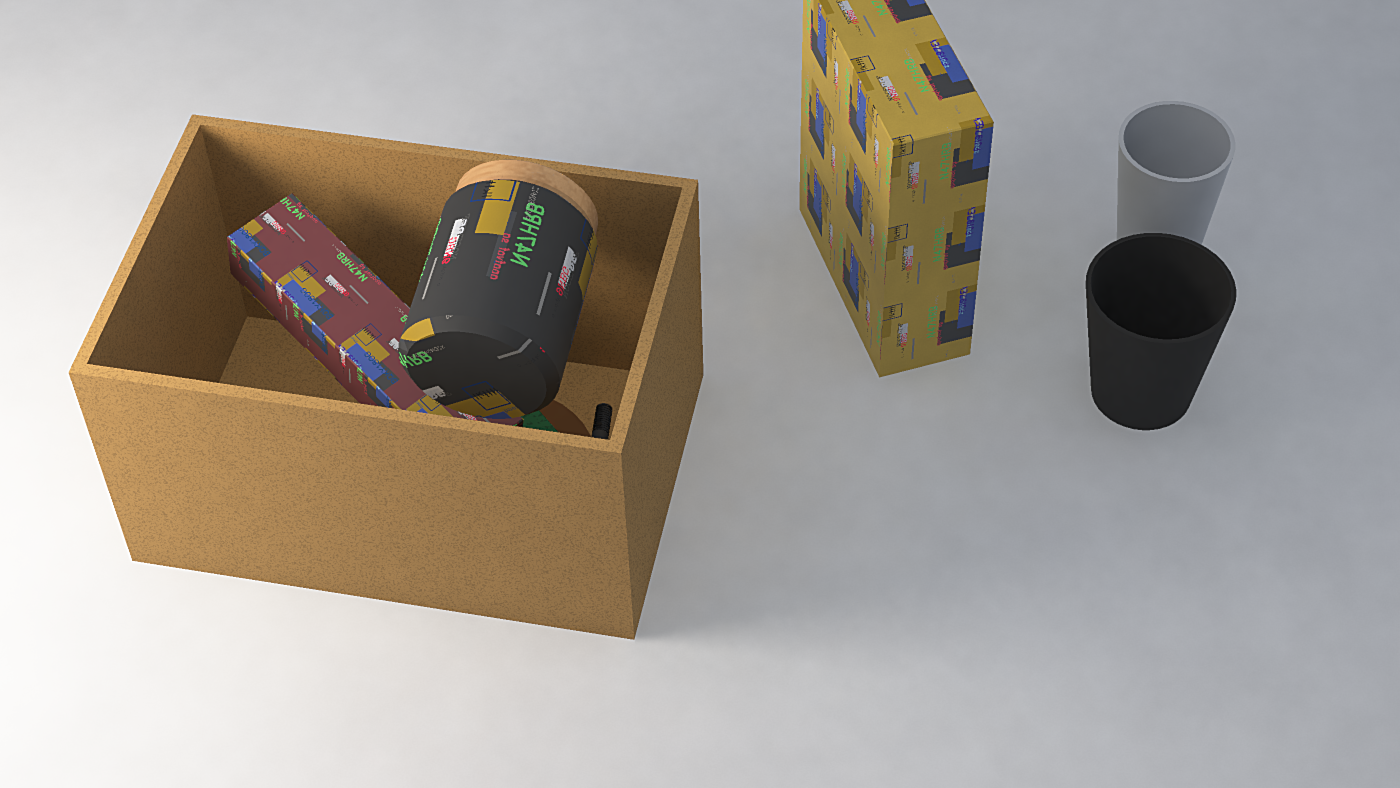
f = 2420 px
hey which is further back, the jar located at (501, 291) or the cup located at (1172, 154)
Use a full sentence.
Depth comparison of the jar located at (501, 291) and the cup located at (1172, 154): the farther is the cup.
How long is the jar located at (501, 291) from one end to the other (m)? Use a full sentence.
A ruler laid along the jar located at (501, 291) would read about 0.14 m.
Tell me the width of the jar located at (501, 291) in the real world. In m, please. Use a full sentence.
From the image, the width of the jar located at (501, 291) is estimated at 0.09 m.
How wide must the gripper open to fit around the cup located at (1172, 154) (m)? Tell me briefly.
The cup located at (1172, 154) measures 0.06 m across.
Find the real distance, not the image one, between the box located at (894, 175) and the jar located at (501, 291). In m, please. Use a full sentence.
The straight-line distance between the box located at (894, 175) and the jar located at (501, 291) is 0.24 m.
